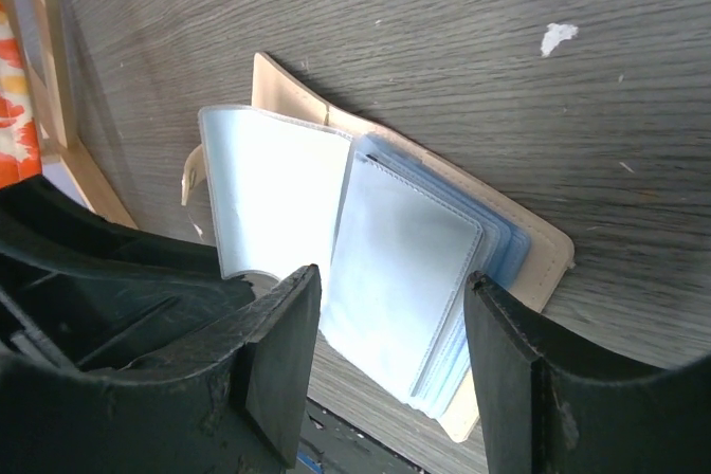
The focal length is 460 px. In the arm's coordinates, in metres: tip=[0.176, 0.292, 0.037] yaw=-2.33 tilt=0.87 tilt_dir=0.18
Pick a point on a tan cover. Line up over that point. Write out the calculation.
Tan cover: at (281, 95)
Spot straight below the gripper: (416, 267)
Offset right in the image ≈ -0.077 m
Offset up in the image ≈ 0.051 m
Image right, in the arm's axes = (cos(yaw), sin(yaw)) = (cos(-2.33), sin(-2.33)) = (-0.688, -0.725)
Image up, in the arm's axes = (-sin(yaw), cos(yaw)) = (0.725, -0.688)
Move = offset right × image right + offset up × image up = -0.077 × (-0.688, -0.725) + 0.051 × (0.725, -0.688) = (0.090, 0.021) m
Goal = tip + move = (0.176, 0.292) + (0.090, 0.021) = (0.266, 0.313) m
Length of the move = √(0.090² + 0.021²) = 0.092 m
Lined up to begin with (within 0.02 m)? 0.092 ≥ 0.02, so no
